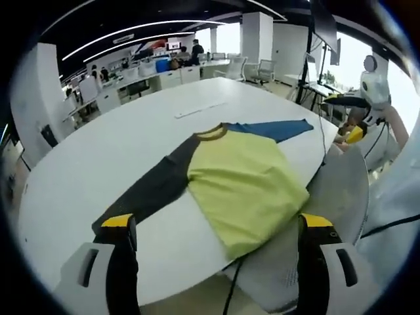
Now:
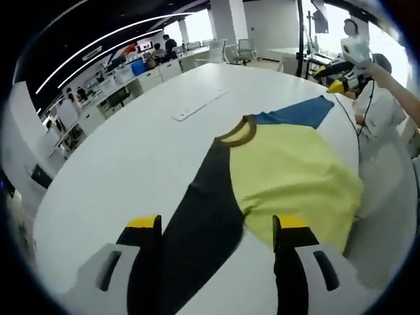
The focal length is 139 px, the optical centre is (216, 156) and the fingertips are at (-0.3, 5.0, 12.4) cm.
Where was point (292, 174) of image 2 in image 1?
[236, 165]
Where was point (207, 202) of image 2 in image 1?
[171, 168]
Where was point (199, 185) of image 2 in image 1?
[171, 158]
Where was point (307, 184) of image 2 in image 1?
[244, 174]
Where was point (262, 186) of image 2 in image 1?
[208, 166]
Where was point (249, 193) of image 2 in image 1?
[197, 167]
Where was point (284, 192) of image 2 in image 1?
[223, 174]
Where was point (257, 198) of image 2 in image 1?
[201, 172]
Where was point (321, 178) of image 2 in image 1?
[259, 173]
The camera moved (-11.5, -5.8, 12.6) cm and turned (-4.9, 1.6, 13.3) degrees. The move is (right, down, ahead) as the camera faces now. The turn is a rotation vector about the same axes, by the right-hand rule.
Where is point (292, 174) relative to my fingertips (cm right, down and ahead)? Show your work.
Same point in image 1: (236, 165)
Lens distortion: too large to triangulate
Depth ≈ 25.8 cm
Right of the camera ≈ 15.7 cm
Down from the camera ≈ 3.8 cm
Offset = (right, down, depth) - fingertips = (15.7, 3.8, 25.8) - (-0.3, 5.0, 12.4) = (16.0, -1.2, 13.4) cm
Between the fingers? no
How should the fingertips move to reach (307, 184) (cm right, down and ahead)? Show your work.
Same point in image 1: (244, 174)
Lens distortion: too large to triangulate
Depth ≈ 23.3 cm
Right of the camera ≈ 18.2 cm
Down from the camera ≈ 5.5 cm
Offset = (right, down, depth) - fingertips = (18.2, 5.5, 23.3) - (-0.3, 5.0, 12.4) = (18.5, 0.5, 10.9) cm
Between the fingers? no
